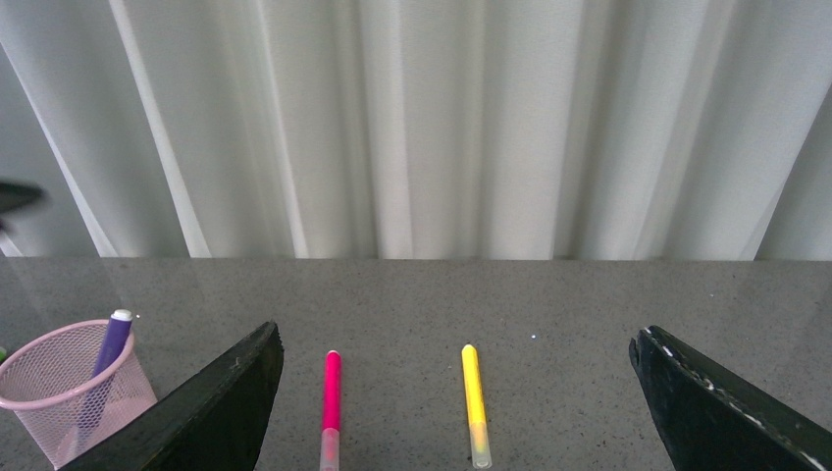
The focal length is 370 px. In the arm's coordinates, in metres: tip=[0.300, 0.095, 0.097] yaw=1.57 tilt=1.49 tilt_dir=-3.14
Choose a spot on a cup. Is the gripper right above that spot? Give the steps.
Cup: at (59, 403)
Going straight down, the gripper lands: below the image
Offset right in the image ≈ -0.250 m
Offset up in the image ≈ 0.068 m
Image right, in the arm's axes = (cos(yaw), sin(yaw)) = (cos(1.57), sin(1.57)) = (0.001, 1.000)
Image up, in the arm's axes = (-sin(yaw), cos(yaw)) = (-1.000, 0.001)
Move = offset right × image right + offset up × image up = -0.250 × (0.001, 1.000) + 0.068 × (-1.000, 0.001) = (-0.068, -0.250) m
Target = tip + move = (0.300, 0.095) + (-0.068, -0.250) = (0.232, -0.155) m
Distance to move = √((-0.068)² + (-0.250)²) = 0.259 m
Lined up (within 0.02 m)? 0.259 ≥ 0.02, so no
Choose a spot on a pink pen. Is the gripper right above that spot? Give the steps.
Pink pen: at (331, 393)
Going straight down, the gripper lands: below the image
Offset right in the image ≈ -0.100 m
Offset up in the image ≈ 0.144 m
Image right, in the arm's axes = (cos(yaw), sin(yaw)) = (cos(1.57), sin(1.57)) = (0.001, 1.000)
Image up, in the arm's axes = (-sin(yaw), cos(yaw)) = (-1.000, 0.001)
Move = offset right × image right + offset up × image up = -0.100 × (0.001, 1.000) + 0.144 × (-1.000, 0.001) = (-0.144, -0.100) m
Target = tip + move = (0.300, 0.095) + (-0.144, -0.100) = (0.156, -0.005) m
Distance to move = √((-0.144)² + (-0.100)²) = 0.175 m
Lined up (within 0.02 m)? 0.175 ≥ 0.02, so no
